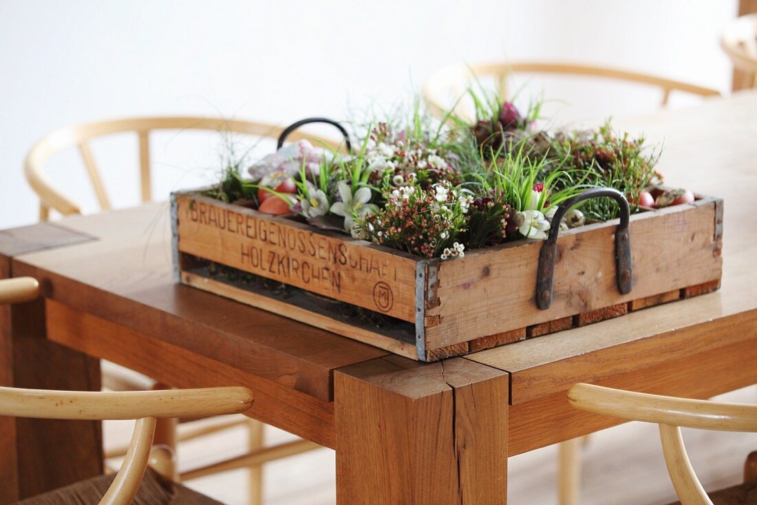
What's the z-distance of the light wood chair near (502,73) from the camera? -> 3.06 meters.
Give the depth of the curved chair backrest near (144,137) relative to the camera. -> 2.54 meters.
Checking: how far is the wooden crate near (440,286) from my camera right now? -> 1.50 meters.
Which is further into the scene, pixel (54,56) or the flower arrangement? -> Pixel (54,56).
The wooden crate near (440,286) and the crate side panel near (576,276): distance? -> 0.17 meters.
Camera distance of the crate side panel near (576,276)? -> 1.60 meters.
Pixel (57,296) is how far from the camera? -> 1.84 meters.
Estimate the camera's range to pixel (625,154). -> 1.71 meters.
